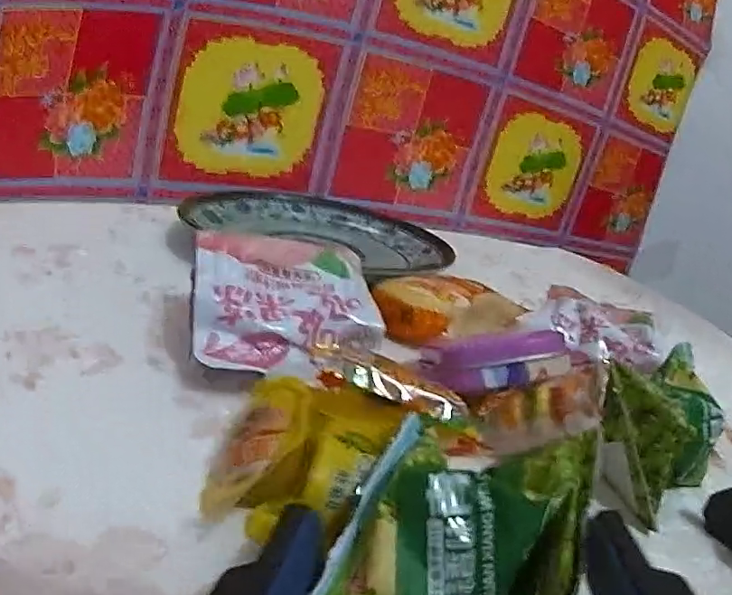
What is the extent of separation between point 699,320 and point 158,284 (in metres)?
0.360

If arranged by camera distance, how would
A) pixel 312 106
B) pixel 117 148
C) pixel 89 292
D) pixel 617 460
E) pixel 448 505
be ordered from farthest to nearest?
pixel 312 106, pixel 117 148, pixel 89 292, pixel 617 460, pixel 448 505

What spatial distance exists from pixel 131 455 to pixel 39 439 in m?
0.030

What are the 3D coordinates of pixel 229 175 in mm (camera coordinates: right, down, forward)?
(-111, -98, 429)

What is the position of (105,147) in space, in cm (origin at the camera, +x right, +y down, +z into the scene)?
(-20.0, -11.7, 37.9)

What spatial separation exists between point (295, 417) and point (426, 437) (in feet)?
0.105

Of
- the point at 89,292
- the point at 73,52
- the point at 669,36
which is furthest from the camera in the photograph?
the point at 669,36

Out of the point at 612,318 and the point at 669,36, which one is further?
the point at 669,36

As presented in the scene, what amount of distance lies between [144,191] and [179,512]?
0.336 meters

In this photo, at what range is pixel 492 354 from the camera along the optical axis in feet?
0.584

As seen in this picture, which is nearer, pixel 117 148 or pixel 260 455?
pixel 260 455

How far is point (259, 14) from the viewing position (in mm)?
383

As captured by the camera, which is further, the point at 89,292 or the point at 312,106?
the point at 312,106

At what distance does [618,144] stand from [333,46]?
0.345 meters

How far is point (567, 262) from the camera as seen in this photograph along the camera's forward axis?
46.0cm

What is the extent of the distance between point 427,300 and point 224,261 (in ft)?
0.312

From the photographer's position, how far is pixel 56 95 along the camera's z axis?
346mm

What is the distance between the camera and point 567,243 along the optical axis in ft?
1.977

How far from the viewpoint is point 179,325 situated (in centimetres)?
22.0

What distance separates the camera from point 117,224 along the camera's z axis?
12.99 inches

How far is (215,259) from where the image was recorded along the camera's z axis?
0.636 ft

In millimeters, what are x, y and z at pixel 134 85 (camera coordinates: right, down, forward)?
(-176, -161, 369)

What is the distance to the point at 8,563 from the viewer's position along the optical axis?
95 mm
